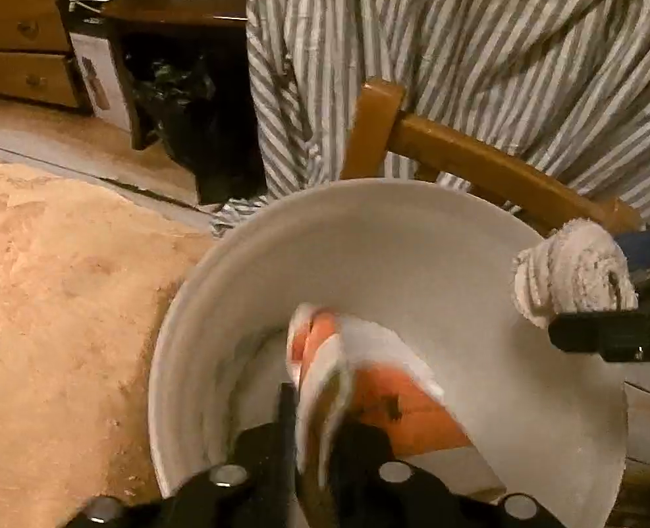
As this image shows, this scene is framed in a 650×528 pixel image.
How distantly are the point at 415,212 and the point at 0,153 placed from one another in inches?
51.80

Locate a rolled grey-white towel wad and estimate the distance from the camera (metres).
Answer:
(572, 276), 0.136 metres

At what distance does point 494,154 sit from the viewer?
31.1 centimetres

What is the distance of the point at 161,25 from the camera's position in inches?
24.80

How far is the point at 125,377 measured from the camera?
18.4 centimetres

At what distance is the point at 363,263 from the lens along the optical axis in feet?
0.941

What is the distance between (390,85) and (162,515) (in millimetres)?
314

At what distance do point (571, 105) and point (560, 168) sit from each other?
116 millimetres

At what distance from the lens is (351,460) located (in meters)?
0.082

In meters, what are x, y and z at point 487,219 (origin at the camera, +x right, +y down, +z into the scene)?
(0.105, -0.030, 0.248)

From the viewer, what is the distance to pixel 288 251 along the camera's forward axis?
233 mm

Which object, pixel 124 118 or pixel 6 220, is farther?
pixel 124 118

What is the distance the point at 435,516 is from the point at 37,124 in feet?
4.700

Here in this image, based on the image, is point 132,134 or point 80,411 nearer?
point 80,411

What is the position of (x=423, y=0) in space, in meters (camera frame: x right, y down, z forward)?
(0.144, -0.384, 0.482)

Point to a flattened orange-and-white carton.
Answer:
(375, 385)

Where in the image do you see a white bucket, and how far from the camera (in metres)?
[190,365], 0.172 metres

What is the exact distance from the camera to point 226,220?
85.3cm

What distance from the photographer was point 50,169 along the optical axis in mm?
917

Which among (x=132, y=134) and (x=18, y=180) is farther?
(x=132, y=134)
